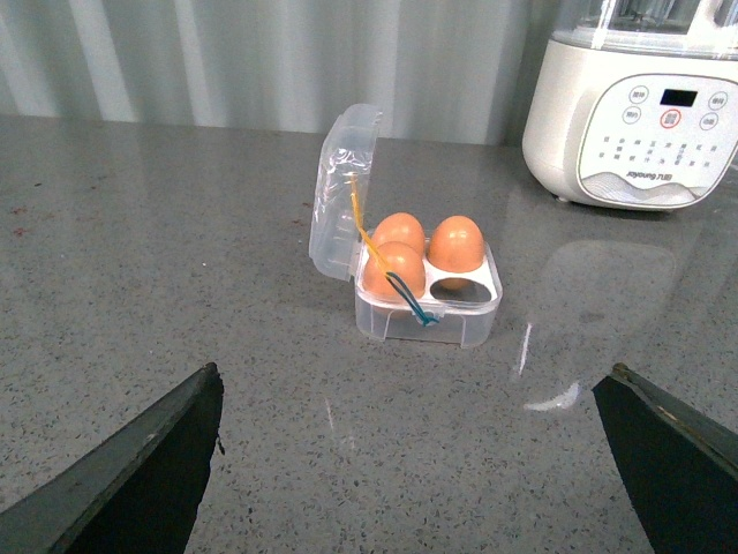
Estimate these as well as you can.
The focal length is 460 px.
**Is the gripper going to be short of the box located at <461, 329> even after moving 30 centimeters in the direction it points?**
nope

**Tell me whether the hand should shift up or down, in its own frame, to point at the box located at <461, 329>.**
down

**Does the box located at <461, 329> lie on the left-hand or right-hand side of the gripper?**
right

